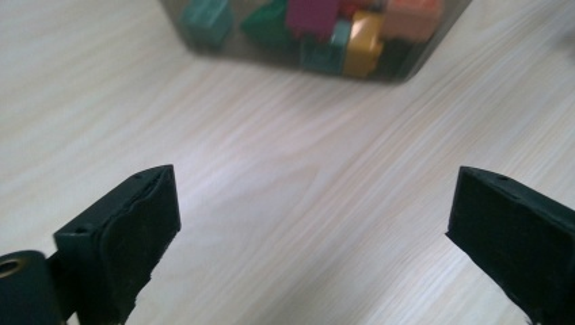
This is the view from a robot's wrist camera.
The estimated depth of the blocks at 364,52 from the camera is 8.0 inches.
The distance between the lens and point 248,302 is 6.4 inches.
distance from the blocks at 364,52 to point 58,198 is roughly 8.9 inches
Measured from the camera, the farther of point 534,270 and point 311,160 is point 311,160.
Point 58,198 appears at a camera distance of 7.5 inches.
